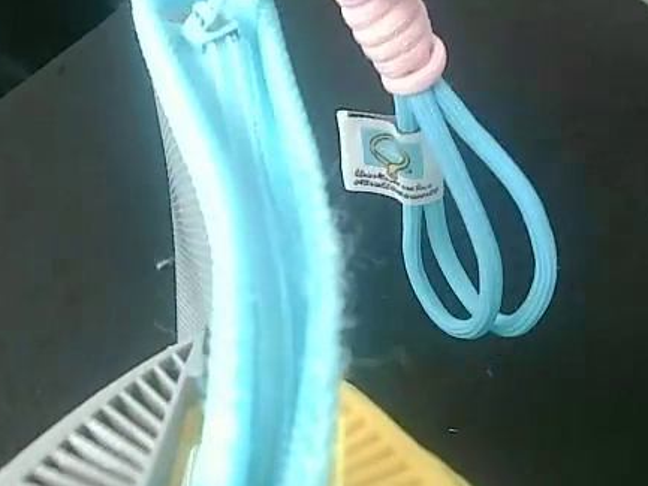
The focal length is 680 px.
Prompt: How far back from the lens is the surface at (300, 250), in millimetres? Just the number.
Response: 130

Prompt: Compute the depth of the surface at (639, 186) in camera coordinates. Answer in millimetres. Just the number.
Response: 309

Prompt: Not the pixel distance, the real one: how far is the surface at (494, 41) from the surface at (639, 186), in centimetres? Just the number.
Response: 12.0

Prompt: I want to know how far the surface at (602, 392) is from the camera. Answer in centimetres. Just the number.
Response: 26.9

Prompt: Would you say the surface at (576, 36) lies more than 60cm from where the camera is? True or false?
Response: False.

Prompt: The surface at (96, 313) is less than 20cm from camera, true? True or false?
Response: False.

